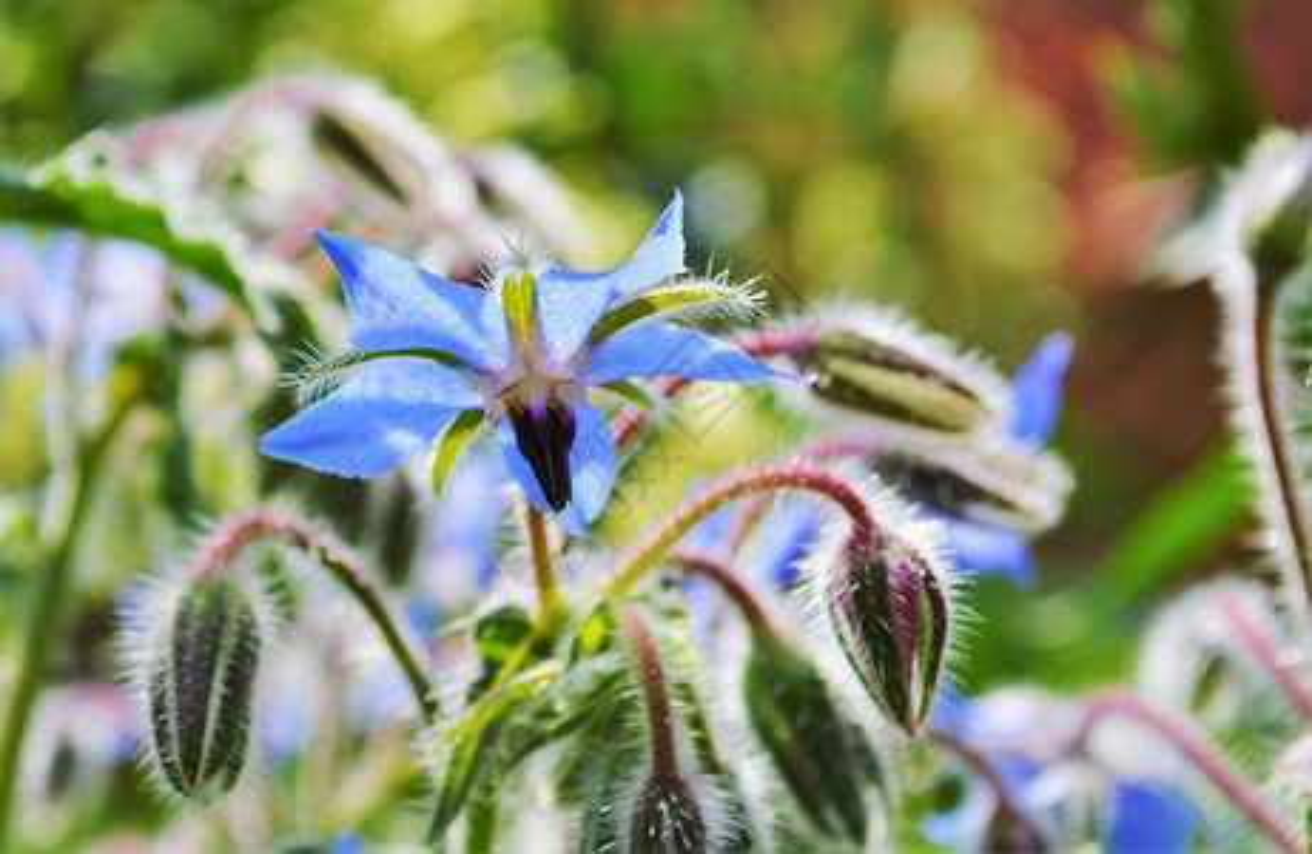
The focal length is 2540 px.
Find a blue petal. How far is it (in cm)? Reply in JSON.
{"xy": [374, 419], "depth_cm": 12.3}
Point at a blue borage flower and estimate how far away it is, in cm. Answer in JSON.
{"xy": [505, 365], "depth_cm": 12.7}
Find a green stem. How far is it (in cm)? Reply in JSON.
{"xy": [738, 491], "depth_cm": 13.4}
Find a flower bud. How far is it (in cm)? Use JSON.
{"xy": [203, 687], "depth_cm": 13.3}
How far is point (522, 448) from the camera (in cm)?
12.6
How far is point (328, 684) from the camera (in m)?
0.177
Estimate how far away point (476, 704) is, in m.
0.131
